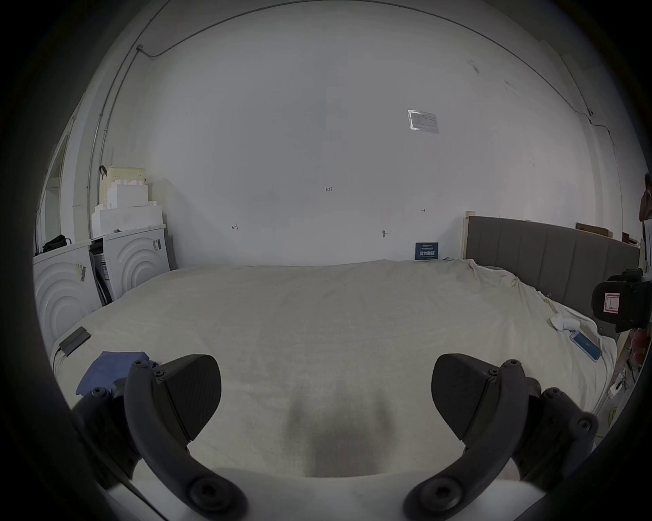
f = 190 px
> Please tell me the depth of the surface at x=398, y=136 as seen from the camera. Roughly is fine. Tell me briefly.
Close to 1015 millimeters.
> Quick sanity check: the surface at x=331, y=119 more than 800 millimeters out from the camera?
Yes.
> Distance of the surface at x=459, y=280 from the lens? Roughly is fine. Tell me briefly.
It's roughly 729 millimeters from the lens.
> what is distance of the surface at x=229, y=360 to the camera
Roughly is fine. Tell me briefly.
That's 357 millimeters.
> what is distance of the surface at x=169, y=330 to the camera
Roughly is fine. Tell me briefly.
About 429 millimeters.
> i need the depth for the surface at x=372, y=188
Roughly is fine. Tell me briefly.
Close to 1108 millimeters.
